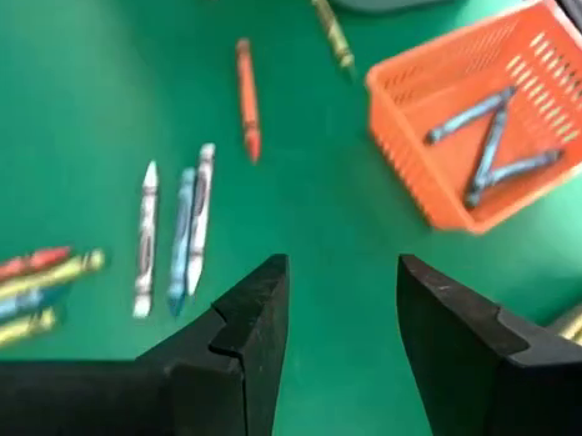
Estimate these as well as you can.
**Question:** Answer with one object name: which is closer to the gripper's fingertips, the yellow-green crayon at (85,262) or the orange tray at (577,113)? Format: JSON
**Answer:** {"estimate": "yellow-green crayon"}

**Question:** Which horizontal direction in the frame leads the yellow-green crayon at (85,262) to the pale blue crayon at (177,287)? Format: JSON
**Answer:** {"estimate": "right"}

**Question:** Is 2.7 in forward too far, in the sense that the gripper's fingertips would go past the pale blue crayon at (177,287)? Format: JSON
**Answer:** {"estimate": false}

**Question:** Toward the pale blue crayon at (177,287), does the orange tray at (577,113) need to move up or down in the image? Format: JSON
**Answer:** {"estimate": "down"}

